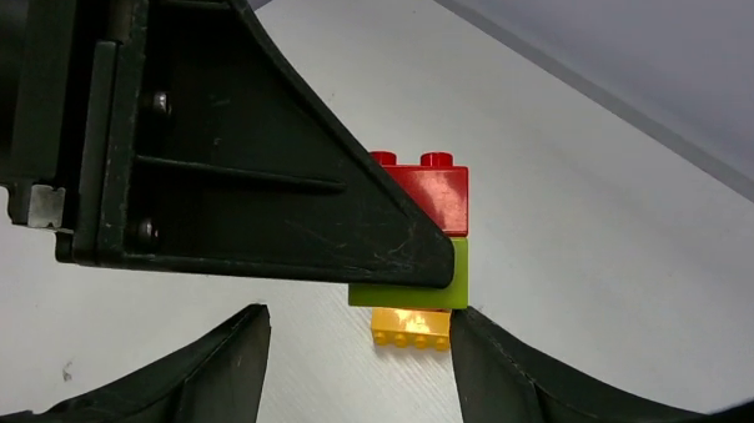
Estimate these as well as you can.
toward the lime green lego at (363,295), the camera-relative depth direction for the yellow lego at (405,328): closer
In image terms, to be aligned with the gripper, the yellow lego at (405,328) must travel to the left.
